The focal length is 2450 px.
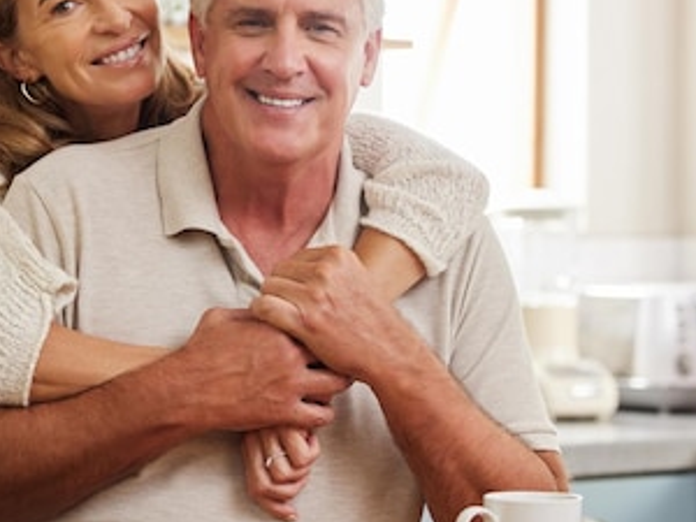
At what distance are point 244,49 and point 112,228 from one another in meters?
0.22

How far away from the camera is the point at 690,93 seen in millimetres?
5546

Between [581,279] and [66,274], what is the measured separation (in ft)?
9.98

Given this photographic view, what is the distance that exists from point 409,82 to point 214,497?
3000 millimetres

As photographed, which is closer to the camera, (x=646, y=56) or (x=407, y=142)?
(x=407, y=142)

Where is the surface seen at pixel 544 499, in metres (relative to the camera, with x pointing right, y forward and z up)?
(0.17, 2.17, -0.21)

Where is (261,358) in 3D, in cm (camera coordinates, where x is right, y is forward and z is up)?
(-8, 237, -9)

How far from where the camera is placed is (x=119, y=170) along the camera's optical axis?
2.50 metres

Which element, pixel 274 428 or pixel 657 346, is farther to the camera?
pixel 657 346

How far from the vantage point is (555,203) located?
5.09 meters

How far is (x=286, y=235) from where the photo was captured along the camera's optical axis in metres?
2.56

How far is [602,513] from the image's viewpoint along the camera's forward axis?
13.5ft

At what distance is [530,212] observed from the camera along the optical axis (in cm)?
510

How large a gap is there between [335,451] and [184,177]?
317 millimetres

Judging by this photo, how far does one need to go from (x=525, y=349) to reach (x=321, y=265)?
28cm

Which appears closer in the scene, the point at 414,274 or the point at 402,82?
the point at 414,274

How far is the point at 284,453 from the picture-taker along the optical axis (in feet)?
7.71

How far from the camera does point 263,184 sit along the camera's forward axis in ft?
8.29

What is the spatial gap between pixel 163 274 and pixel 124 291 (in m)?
0.04

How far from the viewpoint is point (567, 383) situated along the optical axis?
4.52m

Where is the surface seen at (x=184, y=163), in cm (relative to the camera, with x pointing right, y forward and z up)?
(-17, 250, 10)
